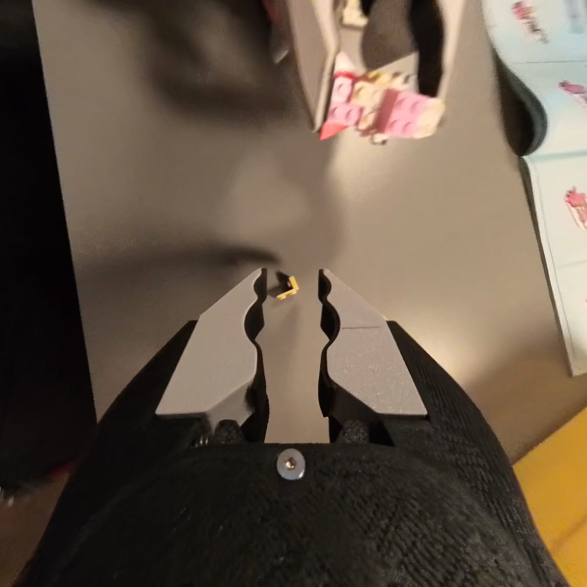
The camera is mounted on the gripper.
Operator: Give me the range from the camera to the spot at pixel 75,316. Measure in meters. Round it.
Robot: 0.23 meters.
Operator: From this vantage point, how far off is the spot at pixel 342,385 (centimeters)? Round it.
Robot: 7 centimeters.
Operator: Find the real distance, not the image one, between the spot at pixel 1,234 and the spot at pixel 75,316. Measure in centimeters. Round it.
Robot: 9 centimeters.
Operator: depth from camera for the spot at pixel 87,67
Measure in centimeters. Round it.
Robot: 16 centimeters.
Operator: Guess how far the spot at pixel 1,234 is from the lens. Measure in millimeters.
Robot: 215 millimeters.
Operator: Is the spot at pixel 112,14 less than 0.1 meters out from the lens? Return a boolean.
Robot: False
